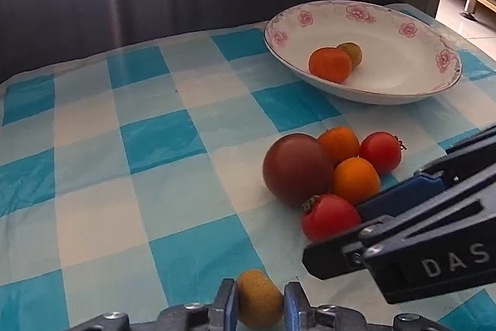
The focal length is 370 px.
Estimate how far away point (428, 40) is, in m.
0.321
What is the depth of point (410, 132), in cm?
27.1
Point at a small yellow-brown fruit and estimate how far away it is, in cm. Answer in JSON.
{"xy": [259, 299], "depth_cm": 14.4}
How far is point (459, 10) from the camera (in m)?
1.228
